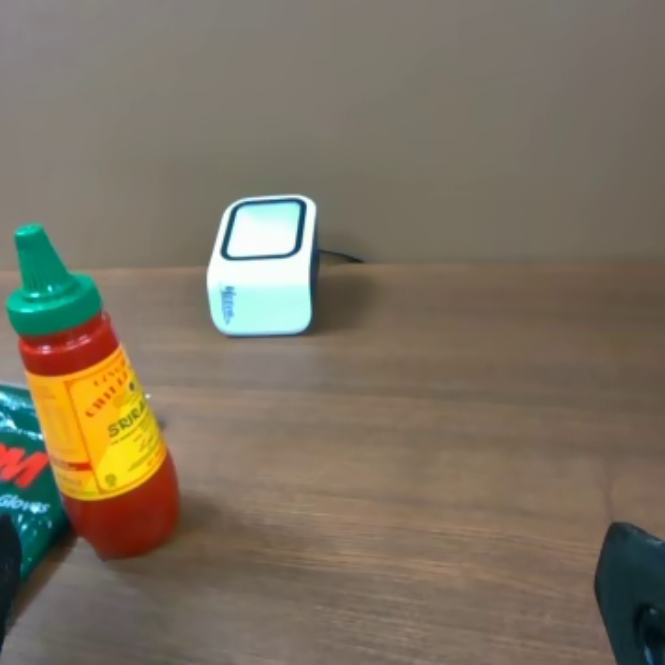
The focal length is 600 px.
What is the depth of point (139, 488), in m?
0.308
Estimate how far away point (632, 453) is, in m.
0.356
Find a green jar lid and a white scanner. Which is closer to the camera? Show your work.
Green jar lid: pixel (52, 303), depth ≈ 26.3 cm
White scanner: pixel (263, 268), depth ≈ 50.8 cm
Comparison: 26.3 < 50.8
Answer: green jar lid
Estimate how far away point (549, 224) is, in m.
0.579
